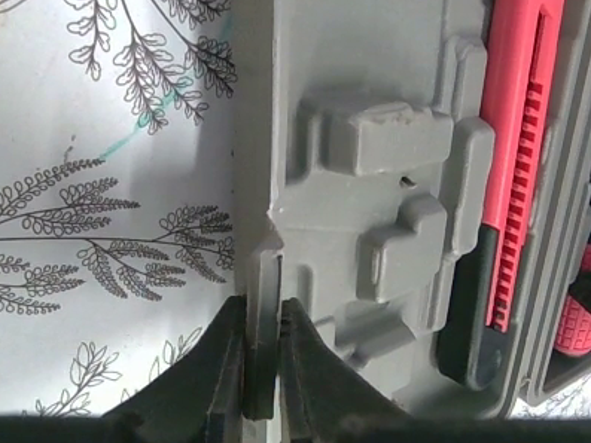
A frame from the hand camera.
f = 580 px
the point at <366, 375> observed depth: 18.4 centimeters
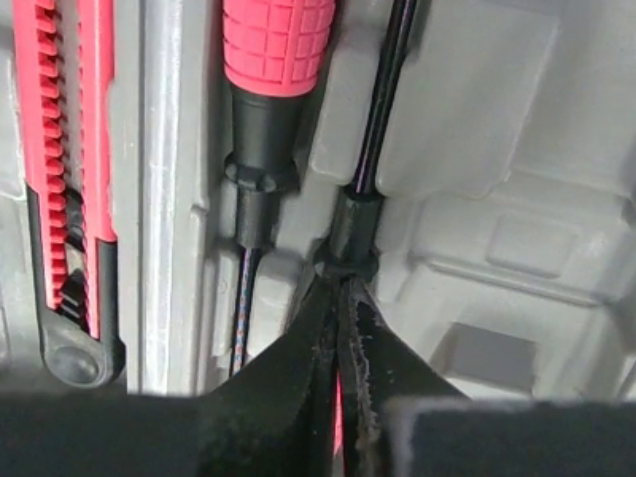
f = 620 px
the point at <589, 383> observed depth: 16.4 centimeters
